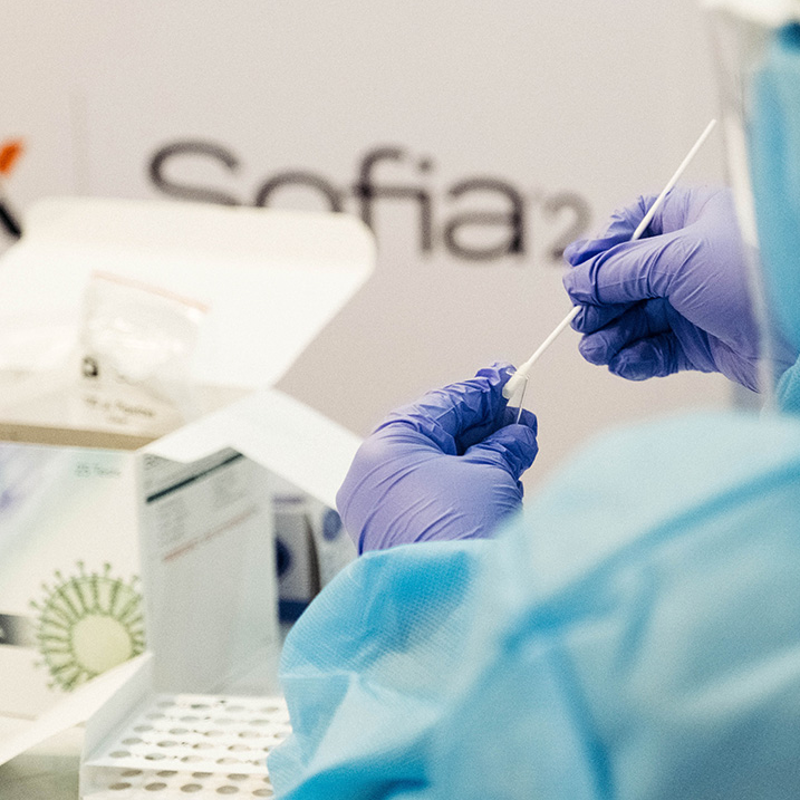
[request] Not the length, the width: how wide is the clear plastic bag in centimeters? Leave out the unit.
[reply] 6.9
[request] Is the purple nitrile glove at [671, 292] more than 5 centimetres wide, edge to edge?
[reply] Yes.
